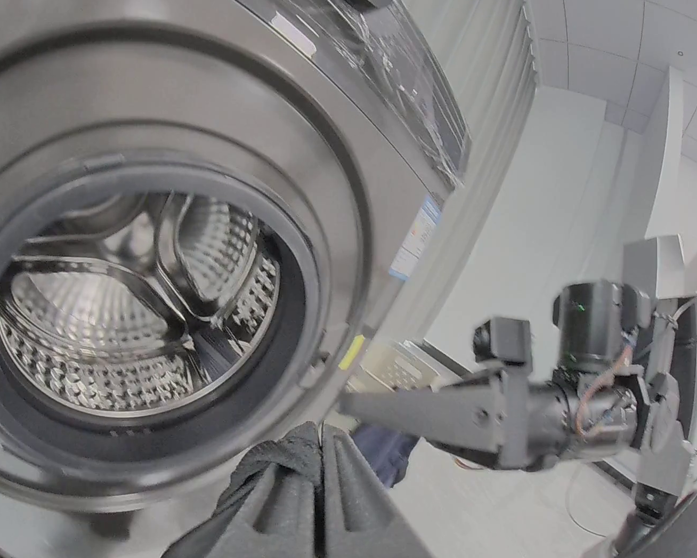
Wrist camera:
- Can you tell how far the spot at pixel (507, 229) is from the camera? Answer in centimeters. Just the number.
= 215.8
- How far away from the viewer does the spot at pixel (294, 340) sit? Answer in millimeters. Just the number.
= 303
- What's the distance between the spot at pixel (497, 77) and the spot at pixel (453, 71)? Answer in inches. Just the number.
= 24.2
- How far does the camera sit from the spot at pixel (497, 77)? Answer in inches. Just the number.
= 54.4
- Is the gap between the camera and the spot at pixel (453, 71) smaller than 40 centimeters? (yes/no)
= no
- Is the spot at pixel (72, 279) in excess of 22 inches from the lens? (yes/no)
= no
